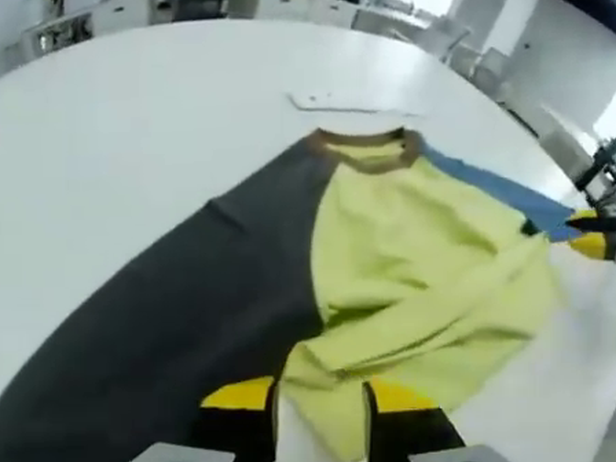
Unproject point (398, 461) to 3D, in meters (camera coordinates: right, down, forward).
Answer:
(0.024, 0.061, 0.057)

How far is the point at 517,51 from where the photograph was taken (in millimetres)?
3156

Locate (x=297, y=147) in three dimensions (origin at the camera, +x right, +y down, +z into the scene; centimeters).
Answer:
(-1.1, -8.6, 29.2)

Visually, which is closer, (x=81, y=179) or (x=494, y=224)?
(x=81, y=179)

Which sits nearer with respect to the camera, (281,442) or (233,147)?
(281,442)

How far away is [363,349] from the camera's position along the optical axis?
0.161 metres

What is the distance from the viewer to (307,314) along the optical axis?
0.587 feet

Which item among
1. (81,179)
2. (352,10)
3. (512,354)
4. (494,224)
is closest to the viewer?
(512,354)

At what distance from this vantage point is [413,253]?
0.753 ft

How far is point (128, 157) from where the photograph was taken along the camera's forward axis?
251 mm

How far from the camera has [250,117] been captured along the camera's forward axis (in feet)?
1.081

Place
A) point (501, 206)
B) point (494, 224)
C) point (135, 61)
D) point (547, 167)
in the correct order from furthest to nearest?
point (547, 167)
point (135, 61)
point (501, 206)
point (494, 224)

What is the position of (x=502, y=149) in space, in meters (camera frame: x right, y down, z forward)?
(0.393, -0.178, 0.484)

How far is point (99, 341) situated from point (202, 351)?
0.073m

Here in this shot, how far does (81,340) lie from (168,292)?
0.073 meters

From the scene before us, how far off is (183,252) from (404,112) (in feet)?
1.350

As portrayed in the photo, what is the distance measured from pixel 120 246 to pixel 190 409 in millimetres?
131

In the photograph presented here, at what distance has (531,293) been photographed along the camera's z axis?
0.223 meters

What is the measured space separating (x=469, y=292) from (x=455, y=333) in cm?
4.1

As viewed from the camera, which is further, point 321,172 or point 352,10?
point 352,10

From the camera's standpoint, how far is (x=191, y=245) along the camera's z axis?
20.2 centimetres

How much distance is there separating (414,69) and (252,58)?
1.498 ft

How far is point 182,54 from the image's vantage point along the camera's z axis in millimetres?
451
